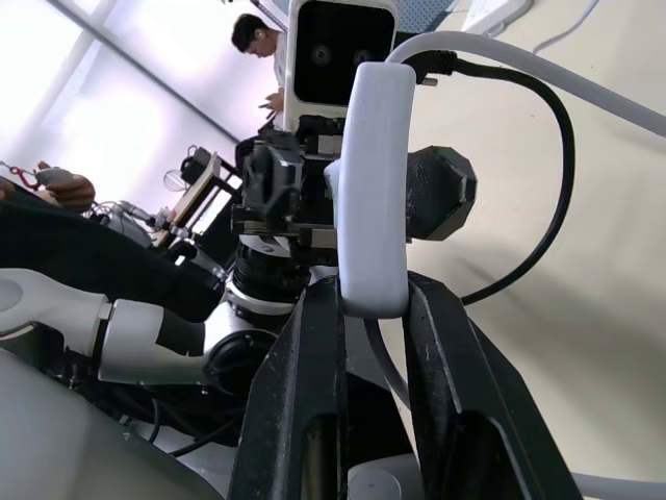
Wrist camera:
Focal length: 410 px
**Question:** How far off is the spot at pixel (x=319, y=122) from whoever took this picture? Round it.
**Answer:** 0.18 meters, roughly.

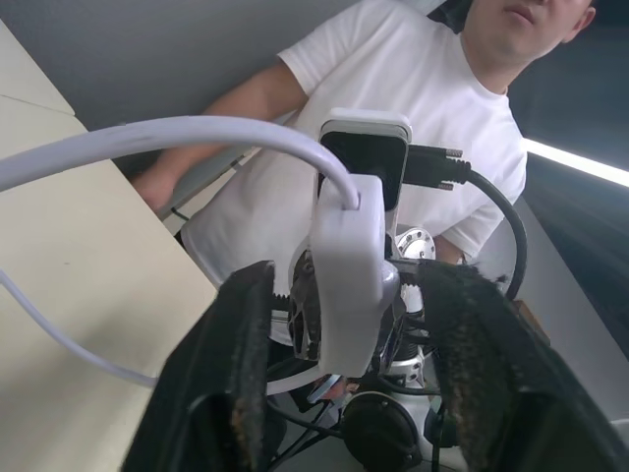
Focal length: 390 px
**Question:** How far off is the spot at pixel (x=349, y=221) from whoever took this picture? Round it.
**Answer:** 0.08 meters, roughly.

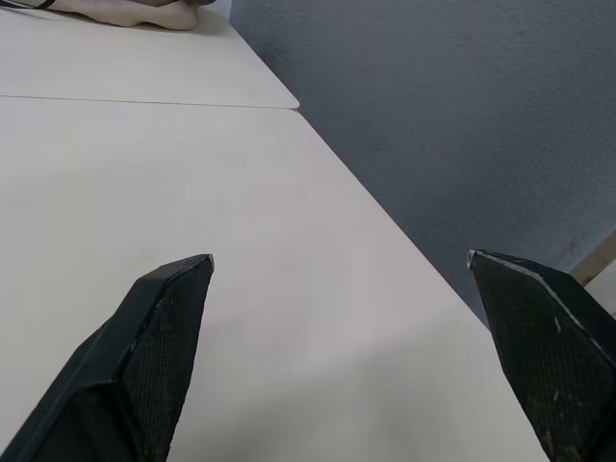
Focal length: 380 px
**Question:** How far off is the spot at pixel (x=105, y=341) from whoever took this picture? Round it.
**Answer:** 0.06 meters, roughly.

